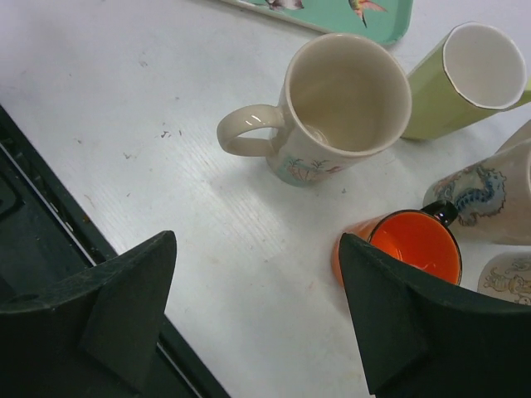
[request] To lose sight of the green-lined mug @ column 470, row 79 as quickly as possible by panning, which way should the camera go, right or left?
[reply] left
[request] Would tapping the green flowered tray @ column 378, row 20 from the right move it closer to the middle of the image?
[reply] yes
